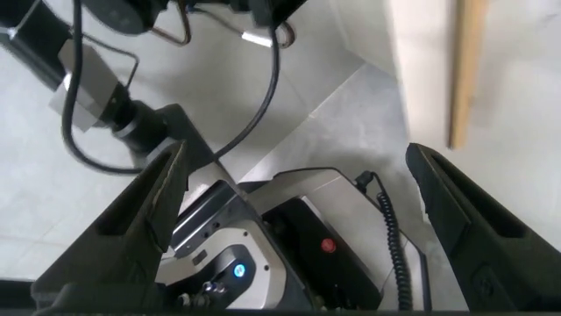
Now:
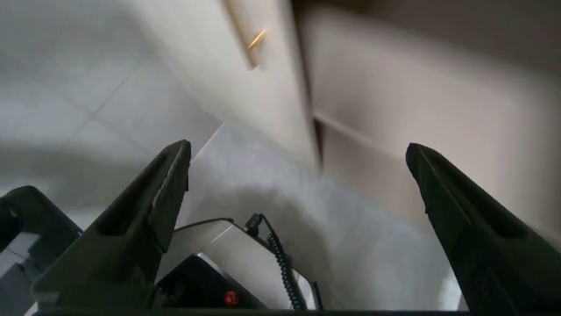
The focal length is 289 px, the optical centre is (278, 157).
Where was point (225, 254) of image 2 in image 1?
[329, 202]
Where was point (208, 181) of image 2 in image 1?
[319, 133]
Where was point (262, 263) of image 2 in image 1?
[367, 220]
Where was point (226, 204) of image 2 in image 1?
[335, 158]
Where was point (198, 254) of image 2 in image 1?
[302, 197]
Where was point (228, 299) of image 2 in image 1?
[325, 247]
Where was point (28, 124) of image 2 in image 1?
[182, 46]
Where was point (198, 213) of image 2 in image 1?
[306, 162]
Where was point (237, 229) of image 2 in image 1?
[345, 181]
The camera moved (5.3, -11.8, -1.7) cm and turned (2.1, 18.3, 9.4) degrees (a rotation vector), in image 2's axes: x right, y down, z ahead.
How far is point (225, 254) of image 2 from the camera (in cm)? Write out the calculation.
Match in image 1: (329, 202)
Lens distortion: small
With the camera's turn undone = (329, 202) rotated by (-2.1, -18.3, -9.4) degrees = (244, 211)
Parallax in y = 211 - 254 = -43 px
Pixels from centre = 211 - 157 = 54 px
Depth = (focal length * move down - pixels from centre * move ahead) / parallax = (289 * (-11.8) - 54 * (-1.7)) / (-43) = (-3410.2 - (-91.8)) / (-43) = -3318.4 / (-43) = 77.2 cm
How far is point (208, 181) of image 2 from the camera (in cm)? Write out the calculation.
Match in image 1: (319, 133)
Lens distortion: small
With the camera's turn undone = (319, 133) rotated by (-2.1, -18.3, -9.4) degrees = (223, 145)
Parallax in y = 145 - 181 = -36 px
Pixels from centre = 145 - 157 = -12 px
Depth = (focal length * move down - pixels from centre * move ahead) / parallax = (289 * (-11.8) - (-12) * (-1.7)) / (-36) = (-3410.2 - 20.4) / (-36) = -3430.6 / (-36) = 95.3 cm
